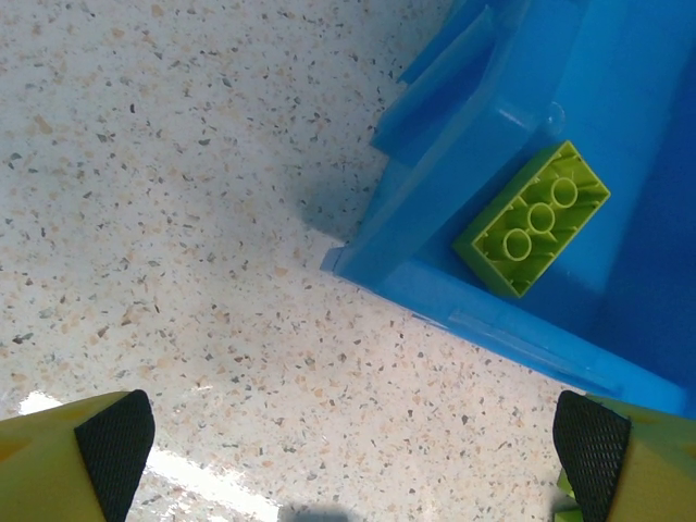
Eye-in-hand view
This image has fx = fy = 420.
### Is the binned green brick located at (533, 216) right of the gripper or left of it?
right

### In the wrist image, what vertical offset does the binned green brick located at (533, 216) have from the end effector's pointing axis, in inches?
up: 0.3

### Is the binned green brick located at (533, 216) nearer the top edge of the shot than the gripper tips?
yes

